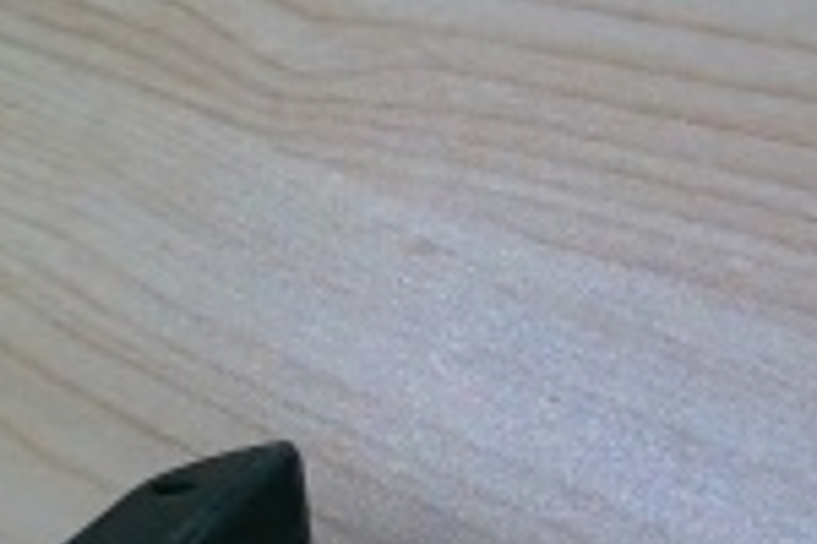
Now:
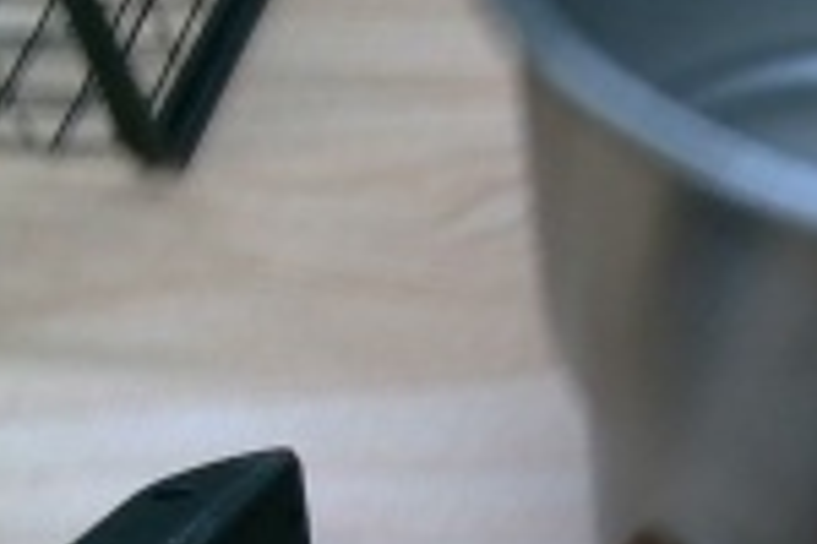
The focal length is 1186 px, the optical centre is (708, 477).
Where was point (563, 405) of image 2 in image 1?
out of view
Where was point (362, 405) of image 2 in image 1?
out of view
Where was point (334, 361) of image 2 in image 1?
out of view
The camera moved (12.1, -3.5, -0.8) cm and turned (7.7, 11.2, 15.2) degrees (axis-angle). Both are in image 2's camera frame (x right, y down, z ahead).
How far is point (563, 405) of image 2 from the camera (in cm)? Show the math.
Match in image 1: out of view, so can't triangulate
Depth ≈ 16.4 cm
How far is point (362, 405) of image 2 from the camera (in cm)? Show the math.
Match in image 1: out of view, so can't triangulate
Depth ≈ 16.2 cm
